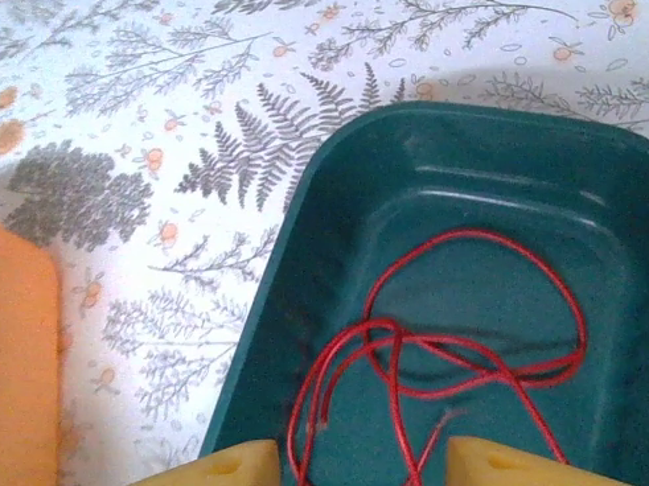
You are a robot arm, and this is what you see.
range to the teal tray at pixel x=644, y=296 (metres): 0.22
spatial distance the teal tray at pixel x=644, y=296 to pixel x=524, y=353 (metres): 0.06
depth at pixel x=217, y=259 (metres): 0.31
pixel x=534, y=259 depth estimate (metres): 0.24
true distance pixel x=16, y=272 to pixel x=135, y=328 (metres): 0.07
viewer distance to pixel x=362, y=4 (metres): 0.34
